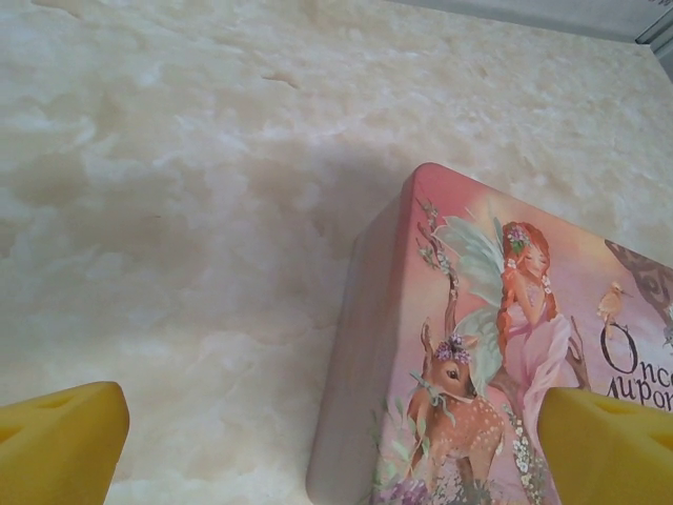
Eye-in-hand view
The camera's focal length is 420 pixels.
what depth is the point at (450, 176) at
Give it in inches. Just the number.
8.9

How far is the point at (290, 476) from me, looking through this camera in inches? Just the number.
8.6

In three-dimensional space, how far apart are the point at (290, 476) and the point at (660, 135) in inches? Just the number.
23.1

Which one is more distant from the lens: the point at (360, 234) or the point at (660, 135)?
point at (660, 135)

So how far away from us is the point at (552, 146) in this picture in inches? Just the number.
16.5

is the point at (552, 331) behind the point at (355, 155) depth-wise
Write 1 for yes and 0 for no.
0

Give me the direct distance from the point at (355, 155) to the point at (552, 331). Give it in inches. Just the number.
7.4

